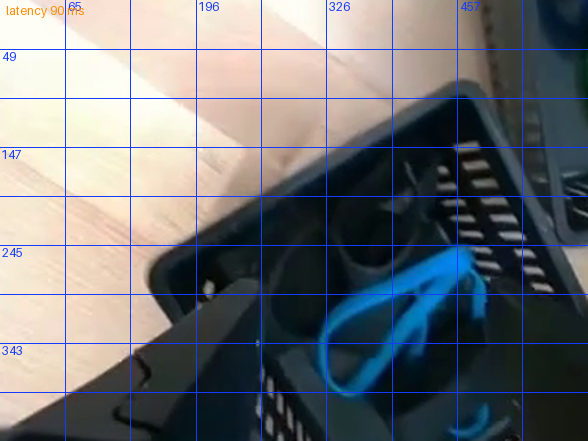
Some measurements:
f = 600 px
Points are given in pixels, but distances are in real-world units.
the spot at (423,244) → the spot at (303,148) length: 5.7 centimeters
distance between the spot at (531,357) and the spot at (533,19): 13.5 centimeters
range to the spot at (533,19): 18.4 centimeters
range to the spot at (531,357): 8.7 centimeters
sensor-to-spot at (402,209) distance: 21.2 centimeters
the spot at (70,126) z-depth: 20.9 centimeters
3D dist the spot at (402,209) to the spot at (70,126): 11.9 centimeters
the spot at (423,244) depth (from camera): 22.2 centimeters
